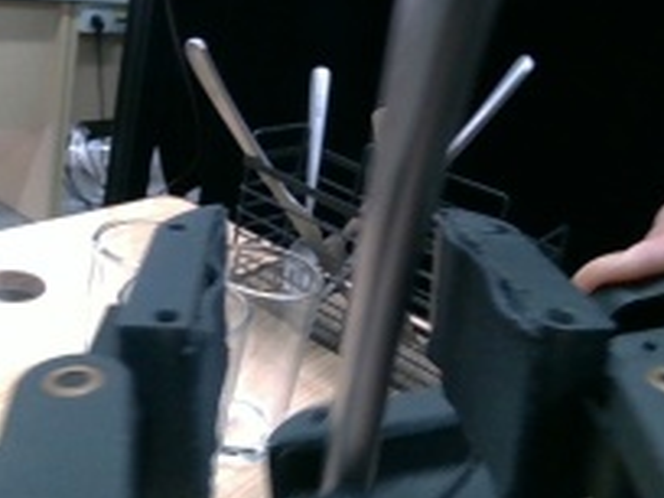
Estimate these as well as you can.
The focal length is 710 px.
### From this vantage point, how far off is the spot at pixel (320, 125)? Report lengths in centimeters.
I'd say 53.2 centimeters.

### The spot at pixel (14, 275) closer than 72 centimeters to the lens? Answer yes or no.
yes

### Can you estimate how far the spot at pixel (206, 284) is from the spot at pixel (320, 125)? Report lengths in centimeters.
I'd say 45.4 centimeters.

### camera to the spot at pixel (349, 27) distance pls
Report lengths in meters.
Estimated at 1.380 meters.

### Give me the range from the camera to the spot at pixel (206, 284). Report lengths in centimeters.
Its depth is about 8.9 centimeters.

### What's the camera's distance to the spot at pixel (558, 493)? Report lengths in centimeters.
Looks like 8.4 centimeters.

